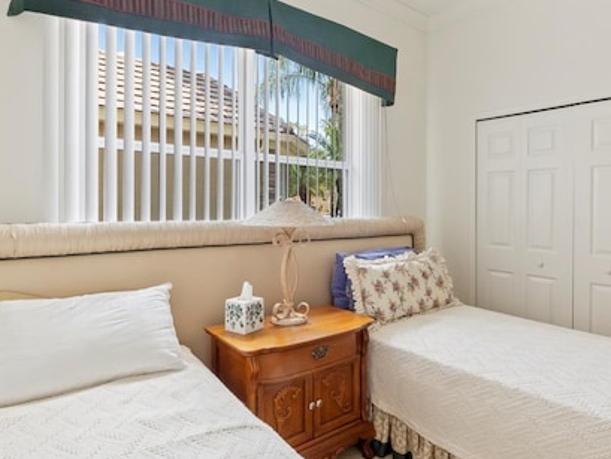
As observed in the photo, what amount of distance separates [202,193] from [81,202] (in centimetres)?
56

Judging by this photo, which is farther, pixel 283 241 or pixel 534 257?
pixel 534 257

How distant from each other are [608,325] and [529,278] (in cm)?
54

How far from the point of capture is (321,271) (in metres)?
2.60

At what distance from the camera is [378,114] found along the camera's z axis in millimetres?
3119

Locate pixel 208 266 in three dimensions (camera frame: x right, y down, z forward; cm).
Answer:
(-48, 18, 219)

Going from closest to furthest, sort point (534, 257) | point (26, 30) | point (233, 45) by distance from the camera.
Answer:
point (26, 30) < point (233, 45) < point (534, 257)

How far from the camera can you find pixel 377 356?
7.07ft

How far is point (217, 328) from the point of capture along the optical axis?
2.10 m

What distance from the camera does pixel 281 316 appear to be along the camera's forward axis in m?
2.15

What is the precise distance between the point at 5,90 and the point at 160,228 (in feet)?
2.67

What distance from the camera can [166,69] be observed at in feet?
7.15

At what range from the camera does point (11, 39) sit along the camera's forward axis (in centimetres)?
181

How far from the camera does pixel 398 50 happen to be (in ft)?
10.4

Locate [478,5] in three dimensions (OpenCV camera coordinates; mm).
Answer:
(1318, -1703, 2956)

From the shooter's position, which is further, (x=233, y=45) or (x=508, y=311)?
(x=508, y=311)

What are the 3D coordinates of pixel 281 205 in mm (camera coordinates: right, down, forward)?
(-109, -124, 2092)

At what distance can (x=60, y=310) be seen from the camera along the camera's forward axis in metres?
1.59

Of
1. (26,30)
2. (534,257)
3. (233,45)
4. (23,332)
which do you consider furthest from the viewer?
(534,257)

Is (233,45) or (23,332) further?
(233,45)

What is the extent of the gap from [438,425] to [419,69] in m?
2.70

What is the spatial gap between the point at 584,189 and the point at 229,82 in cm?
230

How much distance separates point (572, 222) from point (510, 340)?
1.14 meters
